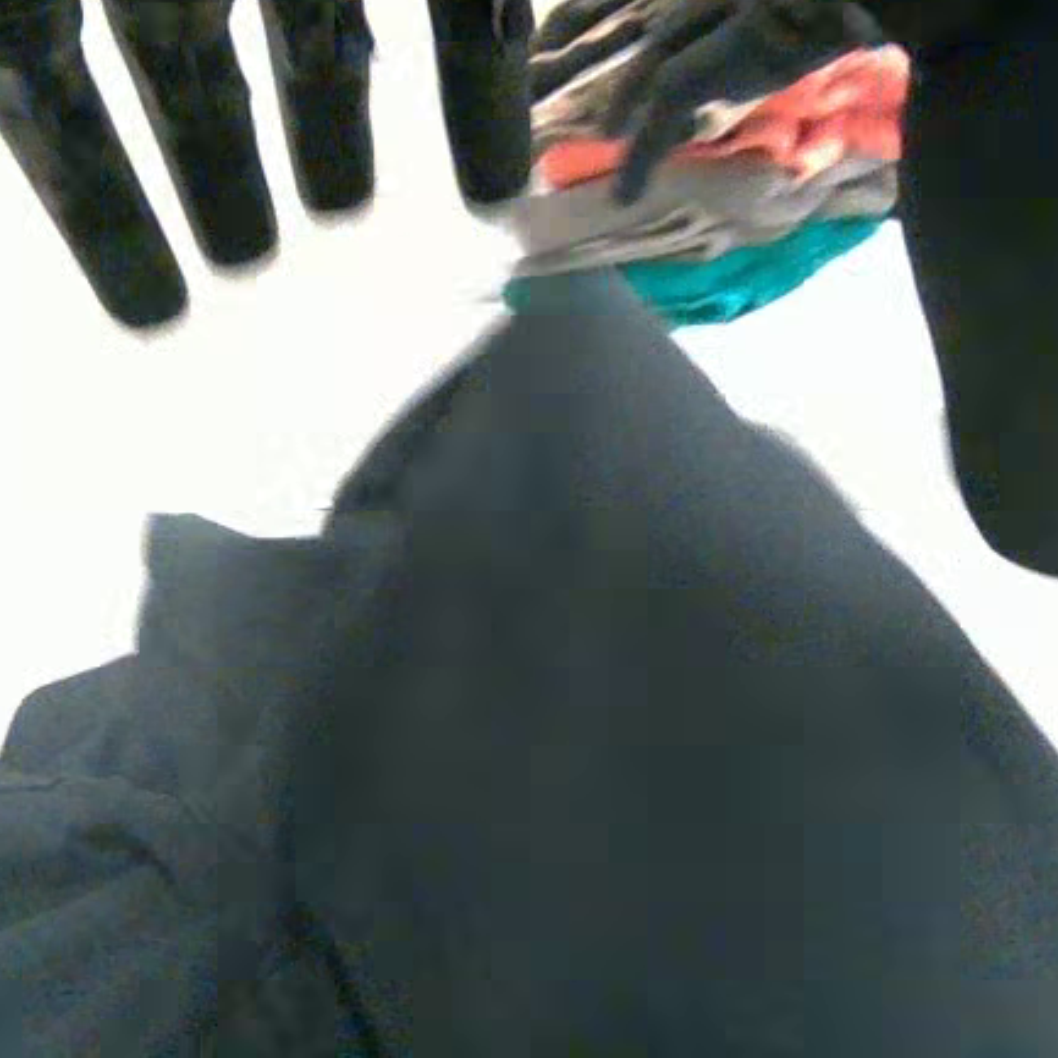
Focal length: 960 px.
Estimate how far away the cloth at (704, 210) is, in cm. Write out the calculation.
Actual span ~ 5.2 cm
Edge pixels: (700, 164), (708, 257)
Apparent span = sqrt((708 - 700)**2 + (257 - 164)**2) = 93 px
Depth = focal length * actual span / apparent span = 960 * 5.2 / 93 = 53.7 cm
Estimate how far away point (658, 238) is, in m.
0.573
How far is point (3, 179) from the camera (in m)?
0.649
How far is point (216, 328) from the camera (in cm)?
77.6
